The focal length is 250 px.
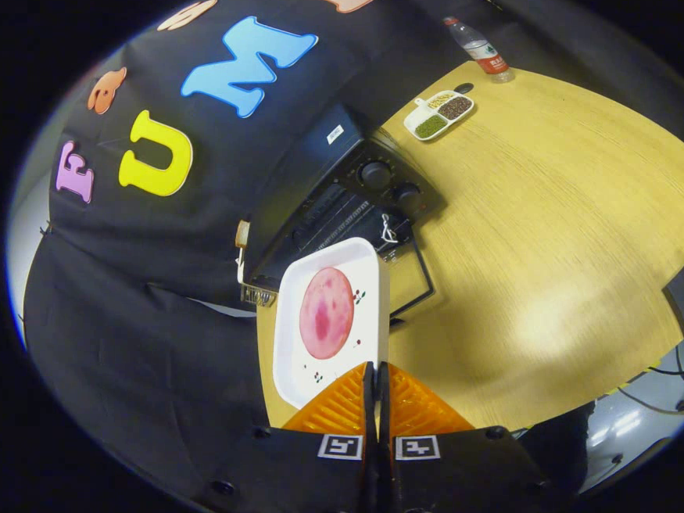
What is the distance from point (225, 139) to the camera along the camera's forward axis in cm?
60.4

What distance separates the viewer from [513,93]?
12.66 inches

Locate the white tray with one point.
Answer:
(291, 343)

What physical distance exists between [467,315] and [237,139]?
75.1 cm

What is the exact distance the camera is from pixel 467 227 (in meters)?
0.34

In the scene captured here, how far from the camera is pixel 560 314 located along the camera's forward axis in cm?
18.0

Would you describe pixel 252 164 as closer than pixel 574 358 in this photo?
No

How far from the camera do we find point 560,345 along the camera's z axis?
0.17 meters

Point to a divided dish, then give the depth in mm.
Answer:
(440, 113), 445 mm

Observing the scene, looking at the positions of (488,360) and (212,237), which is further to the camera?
(212,237)

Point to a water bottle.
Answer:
(481, 50)

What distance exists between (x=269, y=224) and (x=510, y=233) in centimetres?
36.3

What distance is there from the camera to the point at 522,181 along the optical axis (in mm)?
280

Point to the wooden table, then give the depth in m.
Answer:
[565,210], 0.210 m

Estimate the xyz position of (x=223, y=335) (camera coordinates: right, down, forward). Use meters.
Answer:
(-0.470, 0.341, 0.852)

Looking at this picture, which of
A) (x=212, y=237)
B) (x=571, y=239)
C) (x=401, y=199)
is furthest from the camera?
(x=212, y=237)

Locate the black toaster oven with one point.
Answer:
(338, 195)

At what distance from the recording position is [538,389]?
0.16m

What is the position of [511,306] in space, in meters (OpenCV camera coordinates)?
(0.194, 0.067, 0.238)

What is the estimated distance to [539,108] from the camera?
0.27m

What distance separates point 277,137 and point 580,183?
721 mm

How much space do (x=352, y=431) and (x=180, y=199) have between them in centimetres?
89.4
